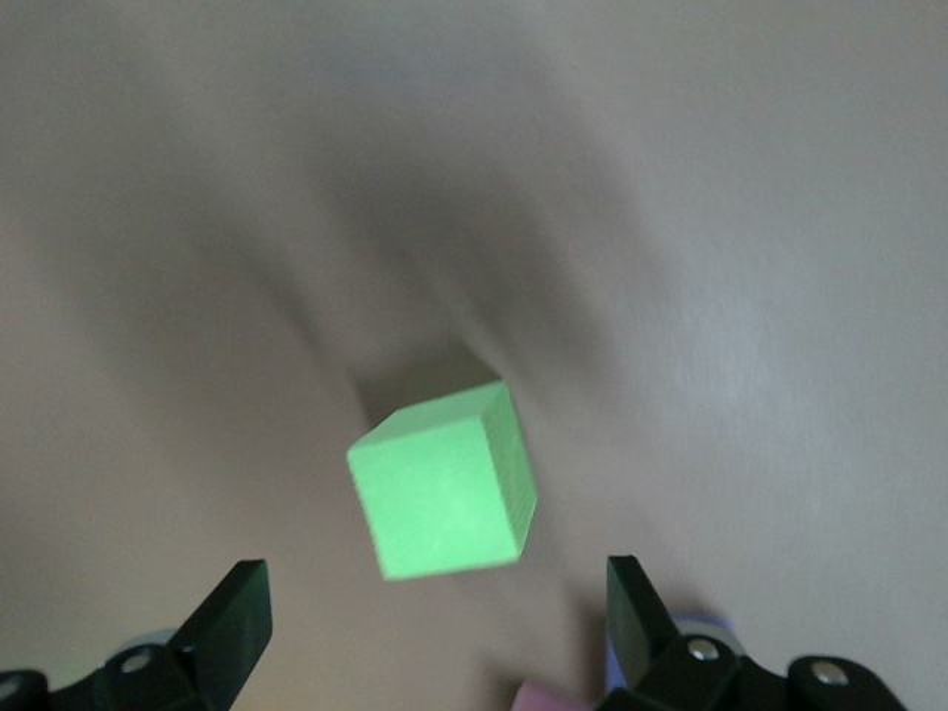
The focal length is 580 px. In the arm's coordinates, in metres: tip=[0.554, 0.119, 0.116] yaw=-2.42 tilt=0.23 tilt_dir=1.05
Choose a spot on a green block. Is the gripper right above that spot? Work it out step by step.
Green block: pixel (442, 480)
Going straight down, the gripper lands at: (480, 485)
Offset right in the picture ≈ -0.016 m
Offset up in the picture ≈ 0.000 m
Picture right, in the arm's axes = (cos(yaw), sin(yaw)) = (cos(-2.42), sin(-2.42)) = (-0.751, -0.661)
Picture up, in the arm's axes = (-sin(yaw), cos(yaw)) = (0.661, -0.751)
Move = offset right × picture right + offset up × picture up = -0.016 × (-0.751, -0.661) + 0.000 × (0.661, -0.751) = (0.012, 0.011) m
New position = tip + move = (0.554, 0.119) + (0.012, 0.011) = (0.566, 0.130) m
Distance to move = √(0.012² + 0.011²) = 0.016 m
Lined up (within 0.02 m)? 0.016 < 0.02, so yes
